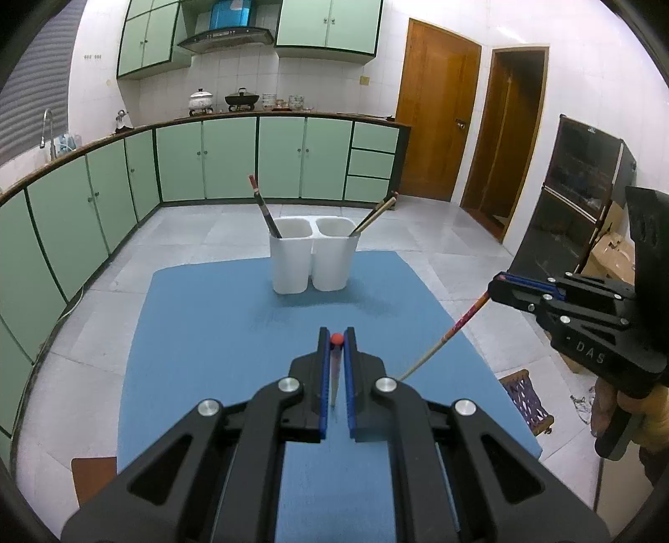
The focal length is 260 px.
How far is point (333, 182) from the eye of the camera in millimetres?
2022

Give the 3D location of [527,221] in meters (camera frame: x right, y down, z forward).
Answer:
(1.608, -0.440, 1.688)

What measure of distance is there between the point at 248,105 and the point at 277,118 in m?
0.42

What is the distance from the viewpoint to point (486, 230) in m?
2.23

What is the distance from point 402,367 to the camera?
0.36m

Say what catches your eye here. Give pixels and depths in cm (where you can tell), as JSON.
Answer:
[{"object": "patterned basket", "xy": [527, 397], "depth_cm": 56.2}, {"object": "black cabinet", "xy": [586, 201]}, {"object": "white two-compartment holder", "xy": [314, 259], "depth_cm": 43.2}, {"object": "blue table", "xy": [201, 334], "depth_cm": 36.0}, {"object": "brown stool", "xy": [92, 476]}, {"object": "red-topped chopstick", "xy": [335, 376]}]

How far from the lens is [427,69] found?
1.84 m

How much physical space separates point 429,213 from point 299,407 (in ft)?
8.20

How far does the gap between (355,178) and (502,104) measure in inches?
77.88

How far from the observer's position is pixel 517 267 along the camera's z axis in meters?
1.41

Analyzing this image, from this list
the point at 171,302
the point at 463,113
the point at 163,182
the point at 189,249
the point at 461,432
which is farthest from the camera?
the point at 463,113

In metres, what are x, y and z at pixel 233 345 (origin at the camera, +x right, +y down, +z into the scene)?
(-0.155, 0.109, 0.356)

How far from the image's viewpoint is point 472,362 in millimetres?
374

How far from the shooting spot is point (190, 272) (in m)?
0.47

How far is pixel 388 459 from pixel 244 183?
6.935 ft

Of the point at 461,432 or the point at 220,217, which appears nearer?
the point at 461,432

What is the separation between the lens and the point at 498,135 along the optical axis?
214.0cm

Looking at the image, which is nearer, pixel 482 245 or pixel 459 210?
pixel 482 245
